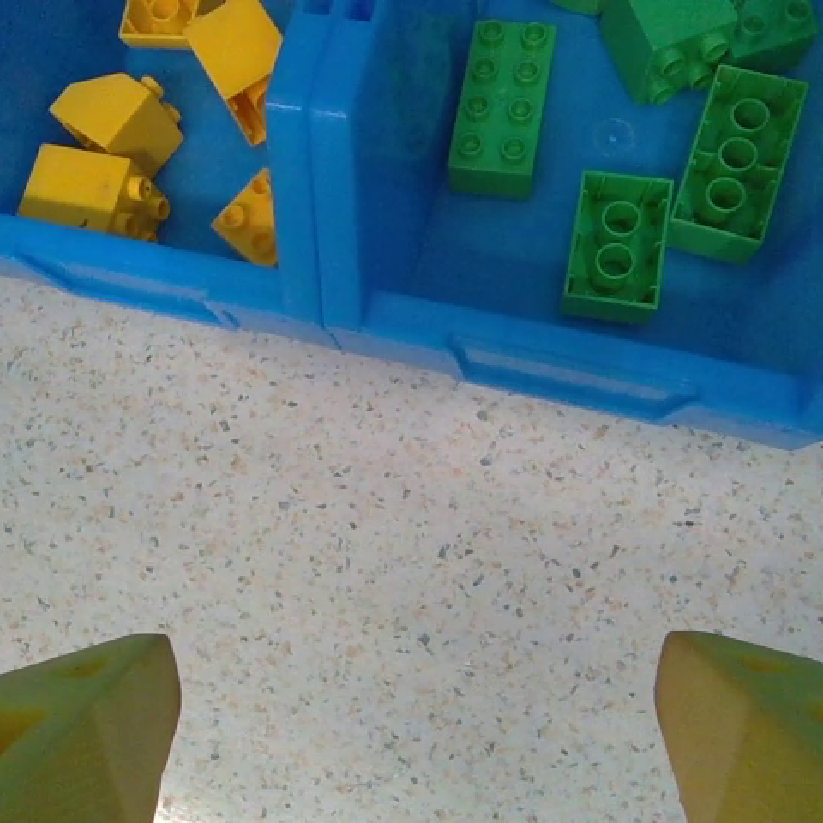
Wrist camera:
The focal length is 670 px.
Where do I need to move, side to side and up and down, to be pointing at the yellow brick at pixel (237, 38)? 0.067 meters to the left and 0.090 meters up
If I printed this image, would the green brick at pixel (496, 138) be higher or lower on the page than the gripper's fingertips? higher
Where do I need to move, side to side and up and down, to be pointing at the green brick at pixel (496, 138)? 0.032 meters to the right and 0.056 meters up
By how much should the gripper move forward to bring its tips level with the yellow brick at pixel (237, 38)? 0.226 meters
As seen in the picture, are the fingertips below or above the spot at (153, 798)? above
